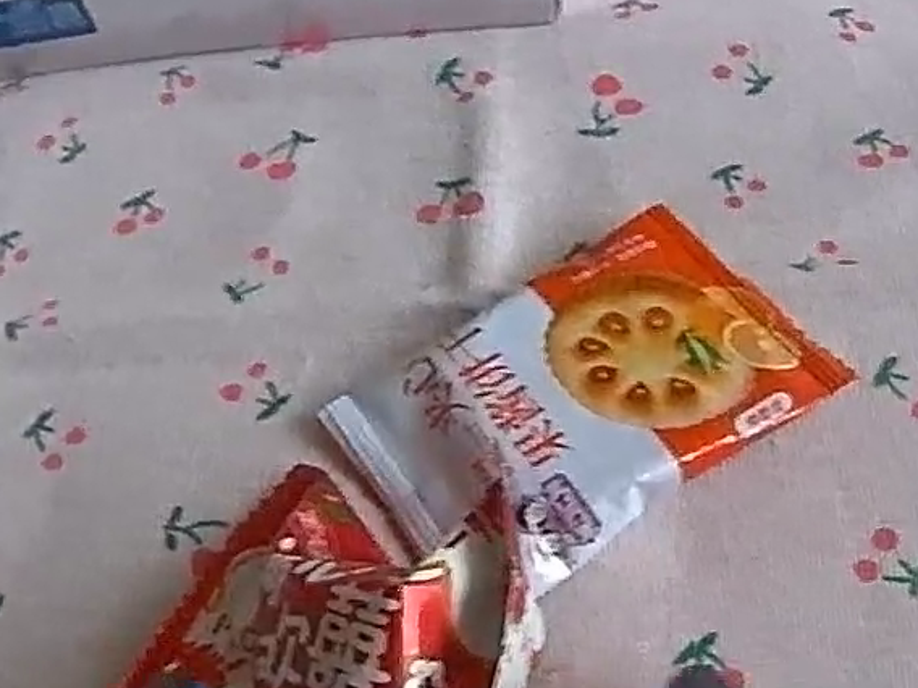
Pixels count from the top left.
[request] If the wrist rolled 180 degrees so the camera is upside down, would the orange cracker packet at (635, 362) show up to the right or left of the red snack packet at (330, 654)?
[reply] left
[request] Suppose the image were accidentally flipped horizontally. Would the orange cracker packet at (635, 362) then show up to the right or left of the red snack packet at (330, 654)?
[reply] left
